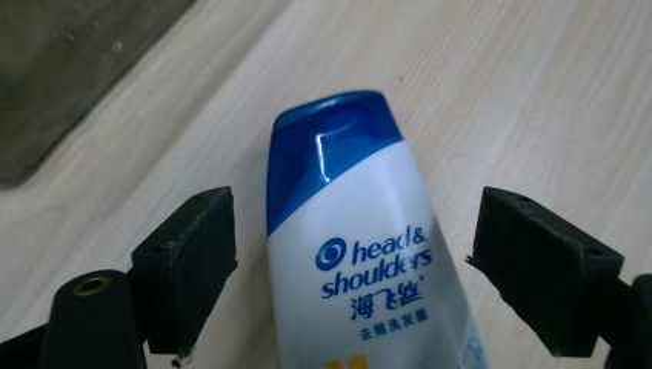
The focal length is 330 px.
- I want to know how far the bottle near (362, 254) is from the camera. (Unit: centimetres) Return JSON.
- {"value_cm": 9}
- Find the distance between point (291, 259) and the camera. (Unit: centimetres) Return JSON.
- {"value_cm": 9}
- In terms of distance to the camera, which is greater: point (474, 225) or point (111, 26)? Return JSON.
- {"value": "point (474, 225)"}
